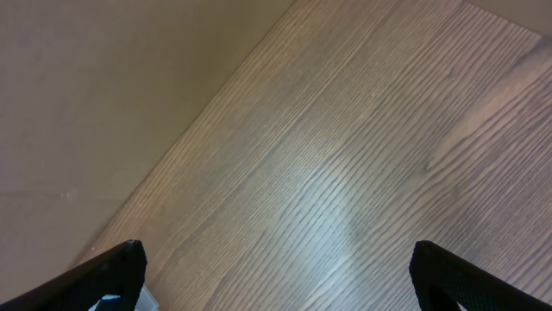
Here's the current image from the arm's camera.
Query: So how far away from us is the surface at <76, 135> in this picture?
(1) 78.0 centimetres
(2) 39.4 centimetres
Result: 2
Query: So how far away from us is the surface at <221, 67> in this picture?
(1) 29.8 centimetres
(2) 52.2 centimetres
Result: 2
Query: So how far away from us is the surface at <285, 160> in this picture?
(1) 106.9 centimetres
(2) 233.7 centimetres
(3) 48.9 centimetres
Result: 3
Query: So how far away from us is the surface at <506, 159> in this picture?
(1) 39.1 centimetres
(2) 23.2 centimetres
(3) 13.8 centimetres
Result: 1
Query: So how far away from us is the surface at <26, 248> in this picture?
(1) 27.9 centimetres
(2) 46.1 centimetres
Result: 2
